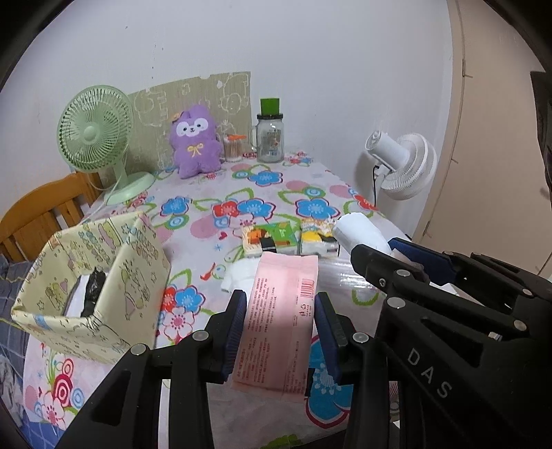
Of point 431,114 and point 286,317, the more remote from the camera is point 431,114.
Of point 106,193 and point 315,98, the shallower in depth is point 106,193.
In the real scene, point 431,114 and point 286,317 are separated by one thousand two hundred forty-nine millimetres, point to point.
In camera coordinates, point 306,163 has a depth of five hundred seventy-four millimetres.
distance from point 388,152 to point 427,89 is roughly five hundred seventy-one millimetres
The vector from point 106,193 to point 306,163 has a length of six hundred millimetres.
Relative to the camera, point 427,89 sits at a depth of six hundred forty-nine millimetres.
